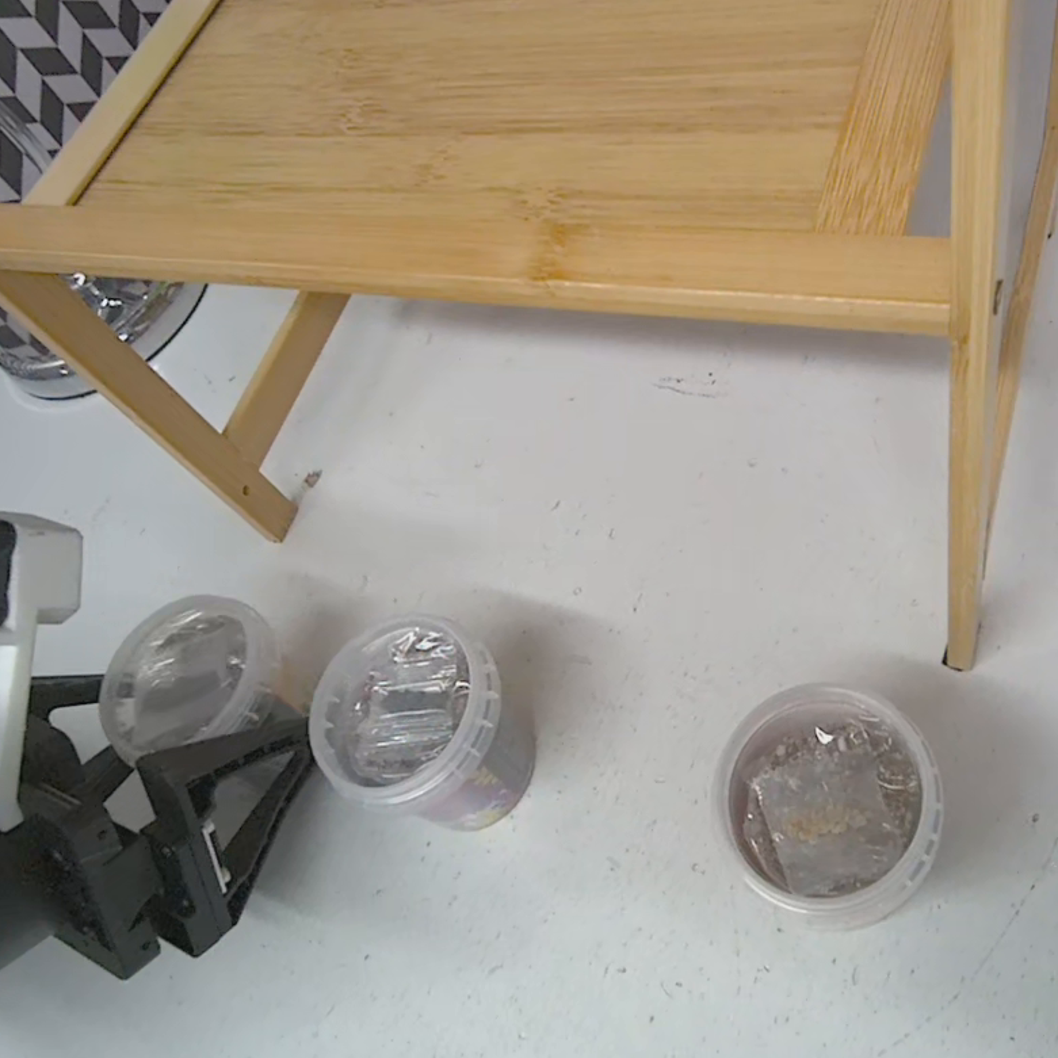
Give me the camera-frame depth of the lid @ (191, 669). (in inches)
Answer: About 14in from the camera.
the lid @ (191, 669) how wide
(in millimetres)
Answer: 71mm
